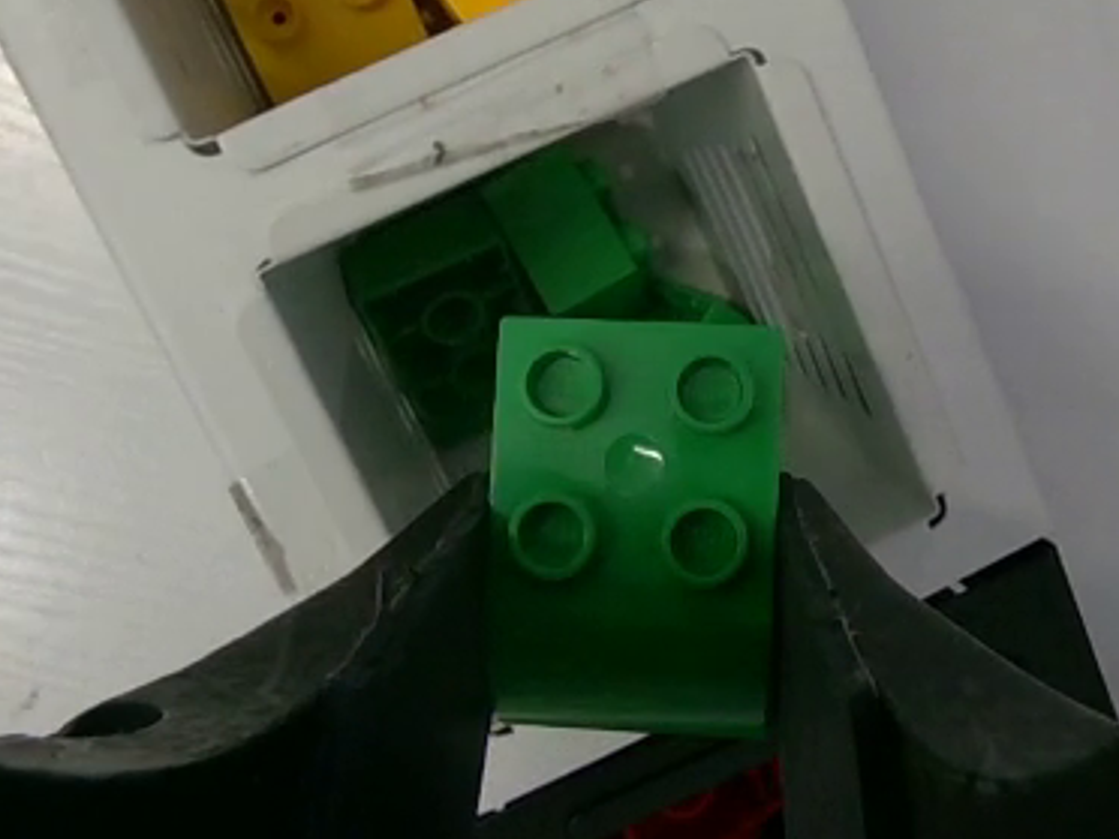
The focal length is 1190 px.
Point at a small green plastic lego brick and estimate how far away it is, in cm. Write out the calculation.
Position in the image: (636, 428)
Endpoints: (625, 728), (642, 323)
Apparent size = √((642 - 625)² + (728 - 323)²) = 405 px
Physical size ≈ 4.7 cm
Depth = focal length · physical size / apparent size = 1190 · 4.7 / 405 = 13.8 cm
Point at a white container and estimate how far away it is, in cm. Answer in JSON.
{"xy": [702, 37], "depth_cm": 16.4}
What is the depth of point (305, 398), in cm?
16.2
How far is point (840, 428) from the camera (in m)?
0.211
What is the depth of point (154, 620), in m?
0.288
